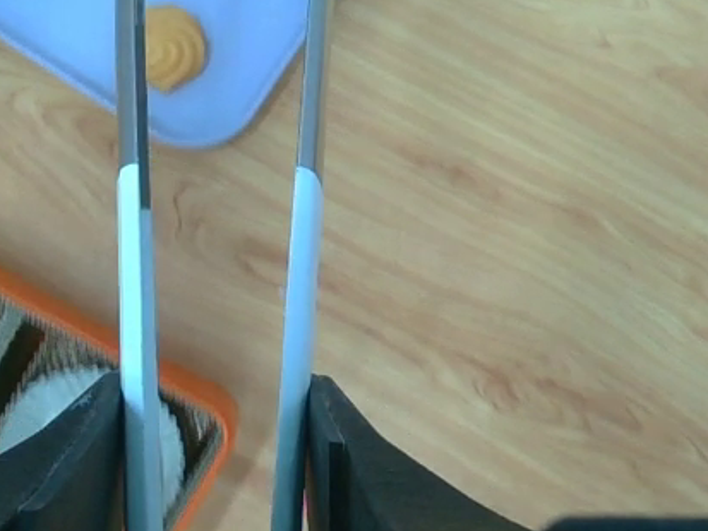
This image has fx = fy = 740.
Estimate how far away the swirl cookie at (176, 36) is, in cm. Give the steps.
Real size ≈ 3.8 cm
Opposite edges: (176, 7), (176, 88)
Apparent size = 88 - 7 = 81 px
Depth = focal length · real size / apparent size = 740 · 3.8 / 81 = 34.7 cm
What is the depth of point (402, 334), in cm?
35.4
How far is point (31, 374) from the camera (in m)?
0.336
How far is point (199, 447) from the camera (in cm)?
32.4
